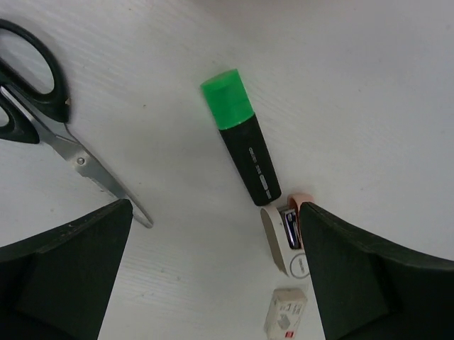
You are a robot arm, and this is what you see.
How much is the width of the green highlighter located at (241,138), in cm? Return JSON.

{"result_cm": 2.7}

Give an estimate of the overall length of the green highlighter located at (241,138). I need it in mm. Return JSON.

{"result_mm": 103}

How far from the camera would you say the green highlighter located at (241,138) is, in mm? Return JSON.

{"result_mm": 189}

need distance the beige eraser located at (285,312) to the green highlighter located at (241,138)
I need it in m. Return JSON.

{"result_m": 0.188}

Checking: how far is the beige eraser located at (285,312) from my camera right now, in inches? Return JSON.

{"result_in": 10.7}

